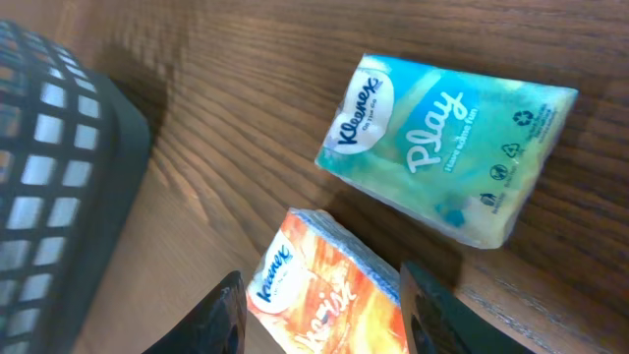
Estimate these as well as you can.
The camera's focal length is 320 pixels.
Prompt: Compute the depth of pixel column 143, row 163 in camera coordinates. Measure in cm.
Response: ~28.0 centimeters.

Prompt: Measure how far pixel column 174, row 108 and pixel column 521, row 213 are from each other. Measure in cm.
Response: ~25.8 centimeters.

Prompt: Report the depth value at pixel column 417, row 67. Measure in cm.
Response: ~11.7 centimeters.

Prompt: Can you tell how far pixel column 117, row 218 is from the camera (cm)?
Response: ~28.2 centimeters.

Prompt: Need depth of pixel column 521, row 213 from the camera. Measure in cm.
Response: ~11.3 centimeters.

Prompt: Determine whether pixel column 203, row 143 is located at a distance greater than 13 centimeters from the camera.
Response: Yes.

